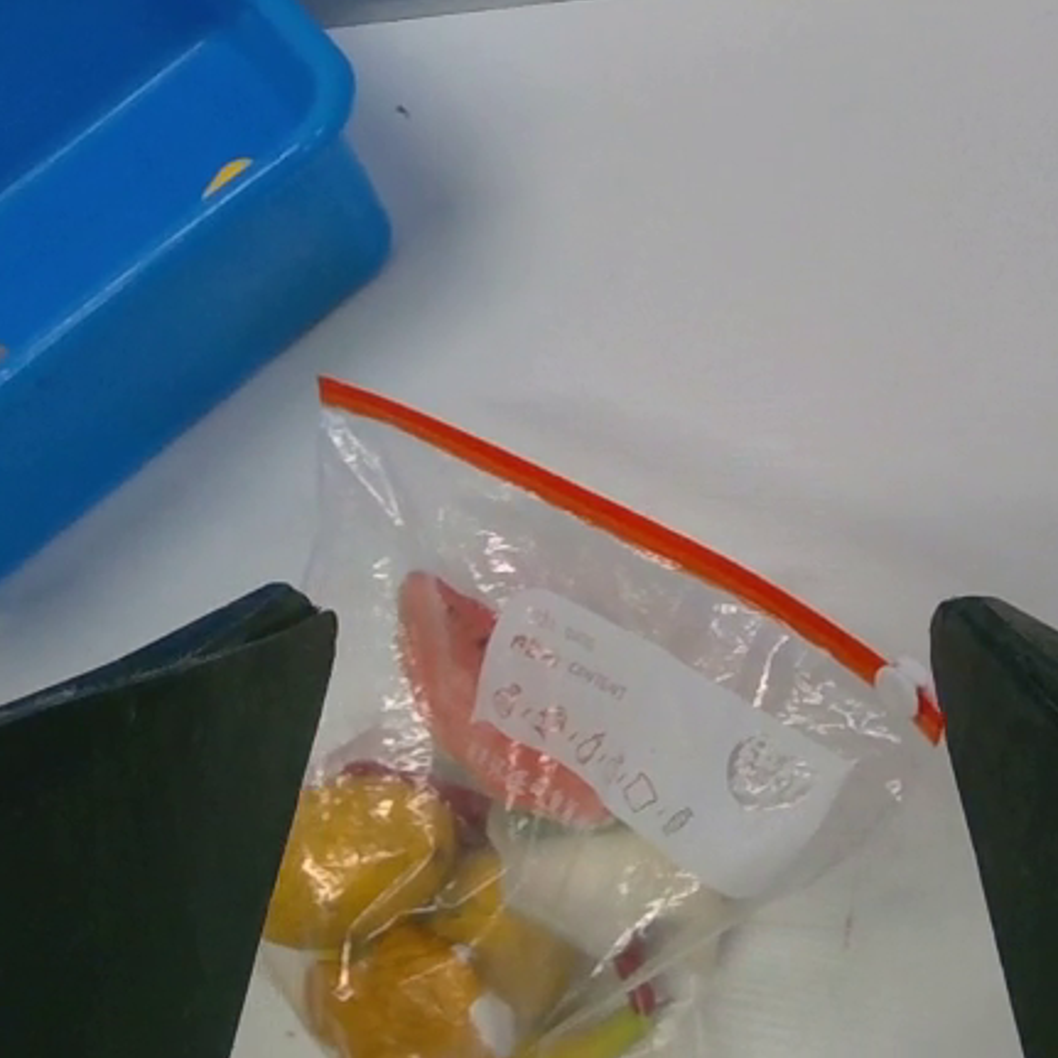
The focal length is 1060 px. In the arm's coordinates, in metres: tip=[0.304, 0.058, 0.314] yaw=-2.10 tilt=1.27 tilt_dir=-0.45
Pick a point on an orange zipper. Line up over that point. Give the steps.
Orange zipper: at (727, 585)
Spot straight below the gripper: (786, 756)
Offset right in the picture ~ -0.016 m
Offset up in the picture ~ 0.052 m
Picture right, in the arm's axes = (cos(yaw), sin(yaw)) = (cos(-2.10), sin(-2.10)) = (-0.505, -0.863)
Picture up, in the arm's axes = (-sin(yaw), cos(yaw)) = (0.863, -0.505)
Move = offset right * picture right + offset up * picture up = -0.016 * (-0.505, -0.863) + 0.052 * (0.863, -0.505) = (0.053, -0.012) m
Target = tip + move = (0.304, 0.058) + (0.053, -0.012) = (0.357, 0.046) m
Distance to move = sqrt(0.053**2 + (-0.012)**2) = 0.054 m
Lined up already (within 0.02 m)? 0.054 >= 0.02, so no
